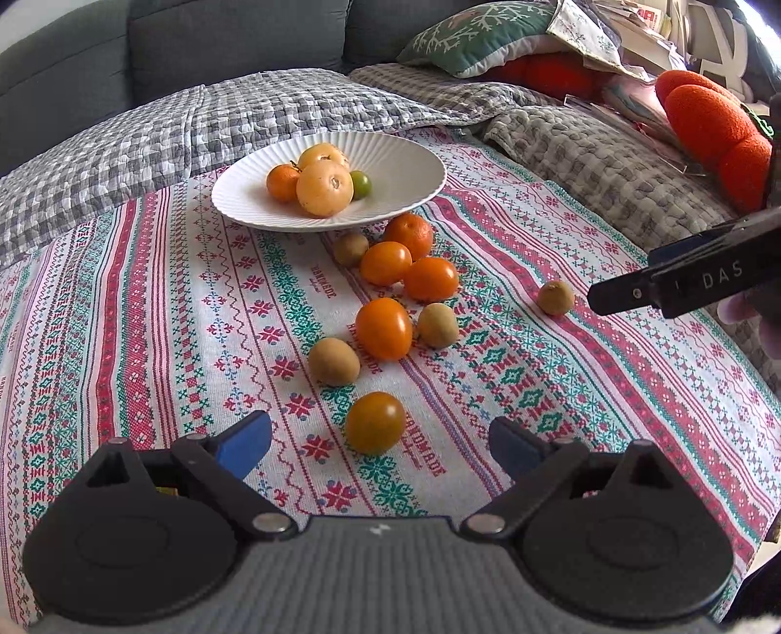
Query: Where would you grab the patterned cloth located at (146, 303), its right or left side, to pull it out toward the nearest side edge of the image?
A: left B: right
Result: A
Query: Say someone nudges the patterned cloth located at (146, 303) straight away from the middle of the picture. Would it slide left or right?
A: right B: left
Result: B
